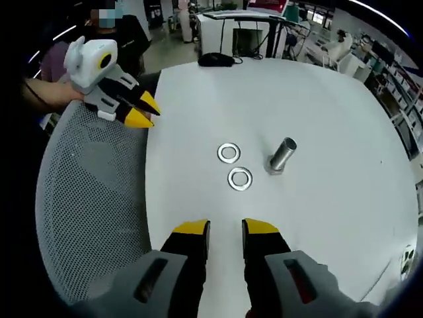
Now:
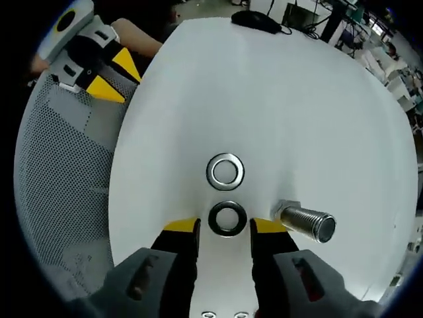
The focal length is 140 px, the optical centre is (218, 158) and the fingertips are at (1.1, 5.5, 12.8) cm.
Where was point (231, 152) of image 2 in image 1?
[229, 142]
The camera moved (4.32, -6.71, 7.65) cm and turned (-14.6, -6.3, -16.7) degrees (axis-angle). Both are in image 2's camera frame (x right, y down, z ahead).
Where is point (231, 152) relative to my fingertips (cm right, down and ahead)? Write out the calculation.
Match in image 1: (229, 142)
Lens distortion: small
Corrected for the turn = (229, 142) rotated by (14.6, 6.3, 16.7) degrees = (256, 110)
Disparity in y = 110 - 152 = -42 px
Pixels from centre = 110 - 158 = -48 px
Depth = (focal length × move down - pixels from centre × move ahead) / disparity = (140 × (-6.71) - (-48) × 7.65) / (-42) = (-939.4 - (-367.2)) / (-42) = -572.2 / (-42) = 13.6 cm
Right of the camera = (x - centre x) × depth / focal length = (231 - 218) × 13.6 / 140 = 1.3 cm
Down from the camera = (y - centre y) × depth / focal length = (152 - 158) × 13.6 / 140 = -0.6 cm
Offset = (right, down, depth) - fingertips = (1.3, -0.6, 13.6) - (1.1, 5.5, 12.8) = (0.2, -6.1, 0.8) cm
Would closing now pinch that exact spot? no
